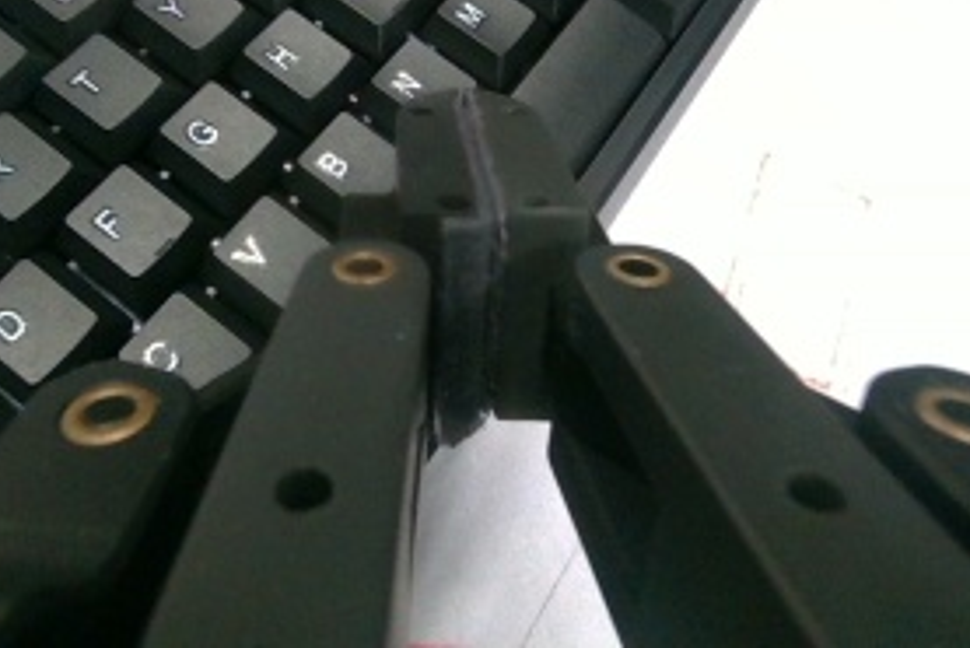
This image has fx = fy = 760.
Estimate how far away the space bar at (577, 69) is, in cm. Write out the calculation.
Real size: about 1.6 cm
Opposite edges: (549, 47), (623, 106)
Apparent size = sqrt((623 - 549)^2 + (106 - 47)^2) = 95 px
Distance = focal length * real size / apparent size = 760 * 1.6 / 95 = 12.8 cm
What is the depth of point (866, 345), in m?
0.14
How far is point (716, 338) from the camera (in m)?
0.07
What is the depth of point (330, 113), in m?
0.12
